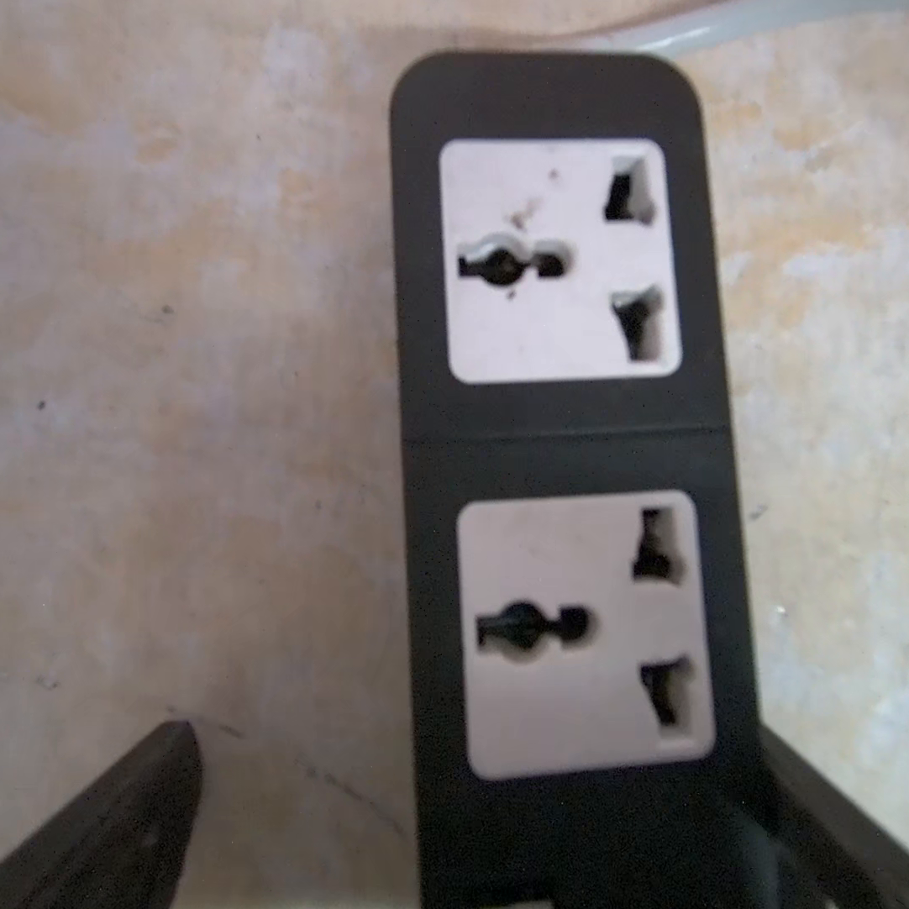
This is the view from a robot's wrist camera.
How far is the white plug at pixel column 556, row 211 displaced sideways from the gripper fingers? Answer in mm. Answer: 15 right
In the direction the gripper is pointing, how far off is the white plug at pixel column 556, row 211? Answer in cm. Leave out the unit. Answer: 2.8
